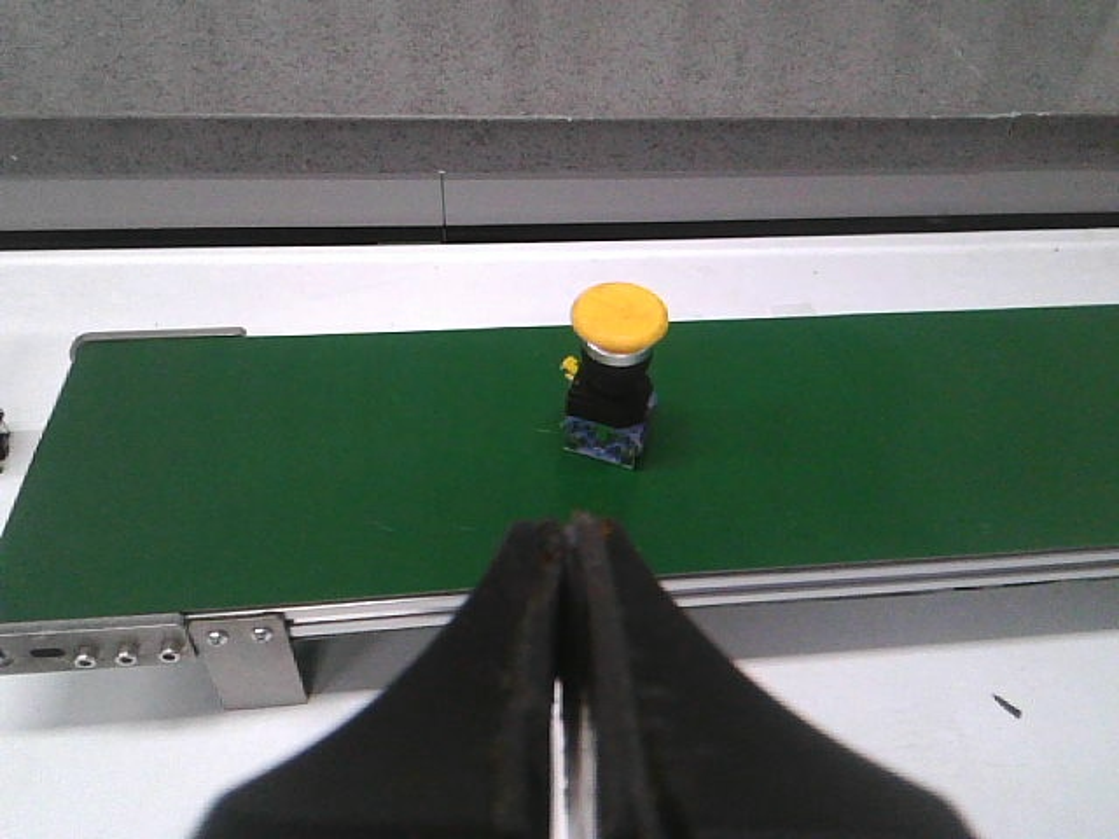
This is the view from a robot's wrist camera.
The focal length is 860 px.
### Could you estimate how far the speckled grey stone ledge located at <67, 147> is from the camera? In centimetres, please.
About 51.2 centimetres

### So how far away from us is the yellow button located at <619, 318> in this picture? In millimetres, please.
About 328 millimetres

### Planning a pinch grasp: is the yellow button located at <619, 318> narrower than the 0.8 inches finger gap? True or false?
False

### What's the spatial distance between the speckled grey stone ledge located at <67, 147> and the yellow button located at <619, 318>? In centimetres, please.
About 38.2 centimetres

